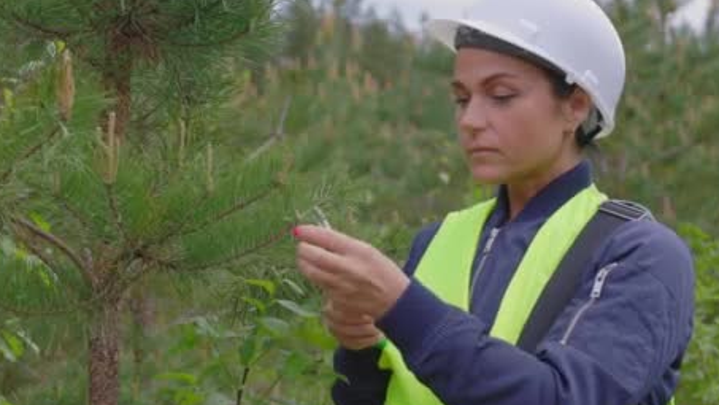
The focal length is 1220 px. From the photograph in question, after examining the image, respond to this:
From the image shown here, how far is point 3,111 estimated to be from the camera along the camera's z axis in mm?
2296

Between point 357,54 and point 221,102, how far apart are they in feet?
46.6

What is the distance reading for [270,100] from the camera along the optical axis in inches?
223

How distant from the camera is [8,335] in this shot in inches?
91.3

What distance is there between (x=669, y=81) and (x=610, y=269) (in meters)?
7.13

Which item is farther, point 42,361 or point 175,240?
point 42,361

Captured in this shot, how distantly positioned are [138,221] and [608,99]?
0.91m

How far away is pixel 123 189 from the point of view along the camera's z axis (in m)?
2.28

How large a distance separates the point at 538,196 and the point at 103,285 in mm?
1035

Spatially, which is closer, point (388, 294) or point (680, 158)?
point (388, 294)

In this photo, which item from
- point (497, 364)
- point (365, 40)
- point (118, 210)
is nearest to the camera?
point (497, 364)

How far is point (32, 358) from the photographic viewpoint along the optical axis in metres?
4.65

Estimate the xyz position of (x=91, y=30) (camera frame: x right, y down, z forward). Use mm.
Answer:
(-595, -381, 2717)

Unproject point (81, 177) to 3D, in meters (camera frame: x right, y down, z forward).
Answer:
(-0.50, -0.05, 2.23)

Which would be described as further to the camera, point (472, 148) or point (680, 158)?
point (680, 158)

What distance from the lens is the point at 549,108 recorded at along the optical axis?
1983 mm

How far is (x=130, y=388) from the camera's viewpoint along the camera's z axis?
4.16 m

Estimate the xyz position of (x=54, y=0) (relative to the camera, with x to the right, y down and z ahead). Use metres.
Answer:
(-0.66, -0.43, 2.63)

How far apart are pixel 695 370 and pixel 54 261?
3002 mm

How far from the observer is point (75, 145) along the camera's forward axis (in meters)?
2.25

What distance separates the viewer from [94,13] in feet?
8.76

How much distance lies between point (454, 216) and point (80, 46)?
1.06 meters

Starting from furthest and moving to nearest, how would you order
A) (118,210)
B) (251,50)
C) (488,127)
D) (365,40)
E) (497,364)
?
(365,40) > (251,50) > (118,210) > (488,127) > (497,364)
